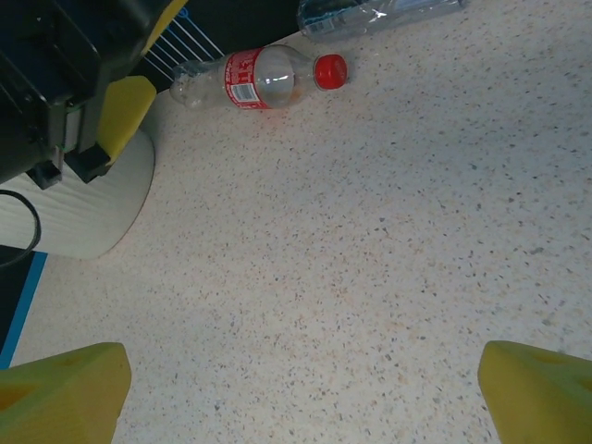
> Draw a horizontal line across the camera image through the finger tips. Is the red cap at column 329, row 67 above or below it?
In the camera image, the red cap at column 329, row 67 is above the finger tips.
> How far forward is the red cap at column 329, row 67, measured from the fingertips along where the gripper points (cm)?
Roughly 28.5 cm.
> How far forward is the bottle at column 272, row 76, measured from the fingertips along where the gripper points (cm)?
Roughly 31.7 cm.
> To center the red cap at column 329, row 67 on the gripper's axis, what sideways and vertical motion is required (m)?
It's 0.026 m right and 0.057 m up.
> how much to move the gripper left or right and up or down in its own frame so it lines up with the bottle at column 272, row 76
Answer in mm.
It's 27 mm left and 47 mm up in the gripper's frame.
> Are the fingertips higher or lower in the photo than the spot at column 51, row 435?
The fingertips are higher in the photo.
